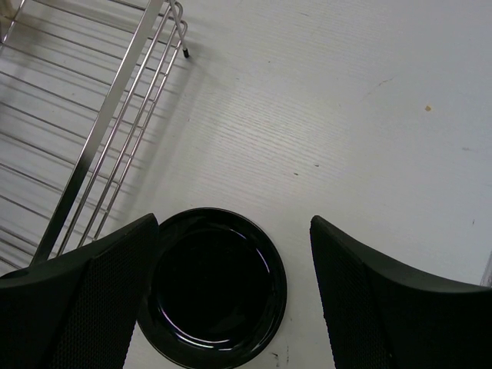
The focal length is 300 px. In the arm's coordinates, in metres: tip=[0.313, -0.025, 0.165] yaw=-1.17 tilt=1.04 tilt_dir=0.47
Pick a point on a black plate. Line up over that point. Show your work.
Black plate: pixel (212, 310)
Spot straight below the gripper: (256, 227)
Error right in the picture ≈ -0.042 m
Error up in the picture ≈ -0.079 m
Picture right, in the arm's axes = (cos(yaw), sin(yaw)) = (cos(-1.17), sin(-1.17)) = (0.390, -0.921)
Picture up, in the arm's axes = (-sin(yaw), cos(yaw)) = (0.921, 0.390)
Move = error right × picture right + error up × picture up = -0.042 × (0.390, -0.921) + (-0.079) × (0.921, 0.390) = (-0.089, 0.008) m
Target = tip + move = (0.313, -0.025) + (-0.089, 0.008) = (0.224, -0.017) m
Distance to move = √((-0.089)² + 0.008²) = 0.089 m
Lined up before the move (within 0.02 m)? 0.089 ≥ 0.02, so no
